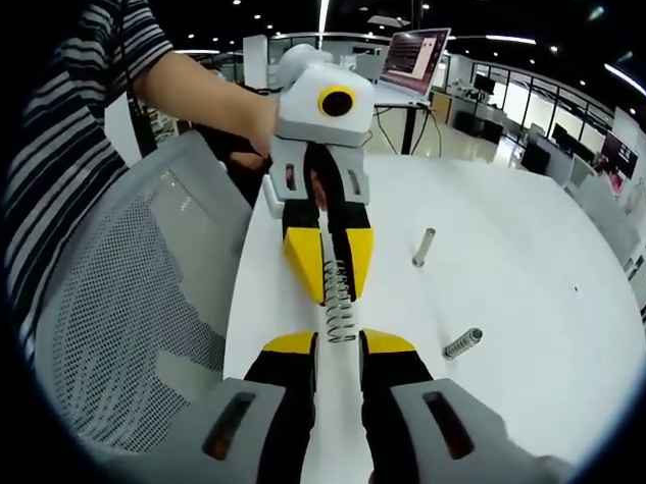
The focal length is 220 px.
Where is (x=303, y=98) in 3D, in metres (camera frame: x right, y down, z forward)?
(-0.015, -0.101, 0.127)

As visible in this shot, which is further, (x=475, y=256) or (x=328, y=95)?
(x=475, y=256)

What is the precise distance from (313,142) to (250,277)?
176 millimetres

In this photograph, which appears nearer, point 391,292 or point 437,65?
point 391,292

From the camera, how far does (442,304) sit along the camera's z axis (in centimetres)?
21.7

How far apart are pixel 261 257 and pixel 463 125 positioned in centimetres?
509.3

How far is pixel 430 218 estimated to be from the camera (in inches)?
12.89

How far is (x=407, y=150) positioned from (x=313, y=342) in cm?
83.2

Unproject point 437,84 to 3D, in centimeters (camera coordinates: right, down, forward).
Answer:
(276.9, -388.9, 367.6)

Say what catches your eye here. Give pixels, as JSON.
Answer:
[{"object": "mesh chair", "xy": [149, 302]}]

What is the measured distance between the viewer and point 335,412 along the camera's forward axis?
0.15 m

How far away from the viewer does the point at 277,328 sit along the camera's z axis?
20.8cm

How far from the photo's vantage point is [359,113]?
139 millimetres

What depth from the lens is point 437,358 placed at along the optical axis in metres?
0.17

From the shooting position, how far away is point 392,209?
0.35 metres

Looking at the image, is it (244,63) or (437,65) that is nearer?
(437,65)

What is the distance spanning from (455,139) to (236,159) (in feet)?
12.94

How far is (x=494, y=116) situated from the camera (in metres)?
2.99
